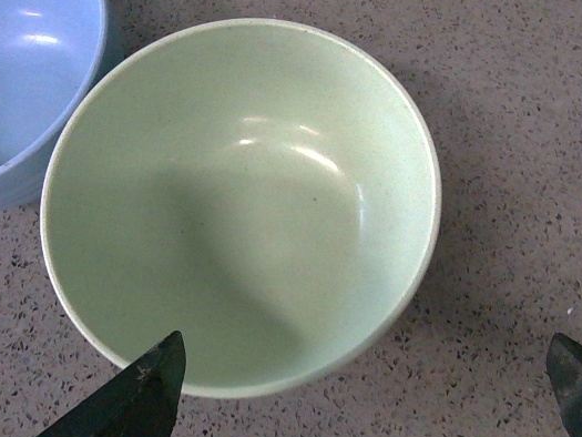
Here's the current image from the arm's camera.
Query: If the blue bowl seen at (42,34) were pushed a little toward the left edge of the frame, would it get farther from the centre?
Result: Yes.
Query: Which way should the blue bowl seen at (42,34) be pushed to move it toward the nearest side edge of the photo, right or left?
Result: Left.
